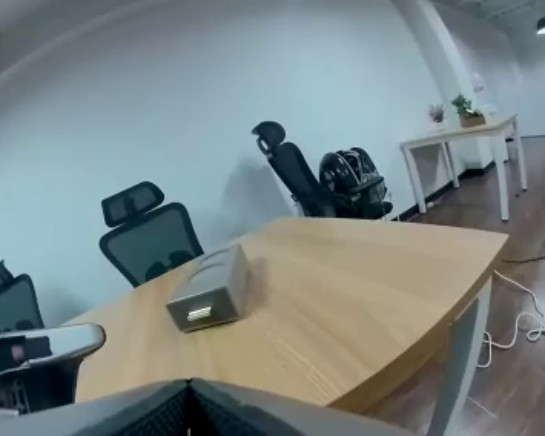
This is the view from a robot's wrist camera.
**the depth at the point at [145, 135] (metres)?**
1.51

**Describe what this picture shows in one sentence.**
A tilted view of an office room shows a light wooden table with a grey box-like object on it, black mesh chairs along a white wall, and a smaller table with potted plants in the background.

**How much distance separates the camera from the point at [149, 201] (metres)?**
1.15

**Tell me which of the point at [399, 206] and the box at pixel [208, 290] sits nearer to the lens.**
box at pixel [208, 290]

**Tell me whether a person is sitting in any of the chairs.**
No, nobody is sitting there.

